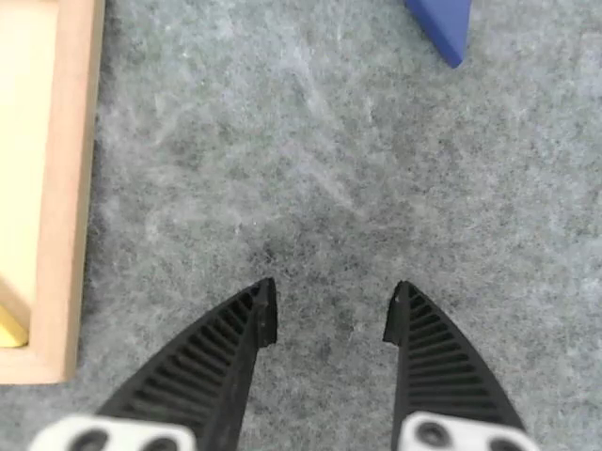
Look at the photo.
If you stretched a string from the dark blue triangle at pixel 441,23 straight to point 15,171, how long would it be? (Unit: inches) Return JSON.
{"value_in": 5.5}
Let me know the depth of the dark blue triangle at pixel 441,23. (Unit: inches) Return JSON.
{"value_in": 5.6}
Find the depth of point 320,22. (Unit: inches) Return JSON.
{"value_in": 5.6}
